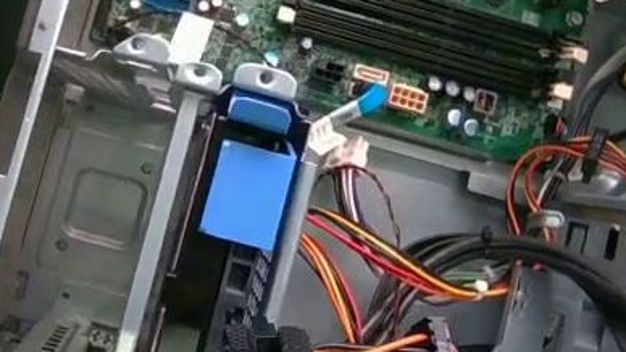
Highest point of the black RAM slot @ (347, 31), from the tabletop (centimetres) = 2
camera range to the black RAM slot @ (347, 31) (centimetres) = 31
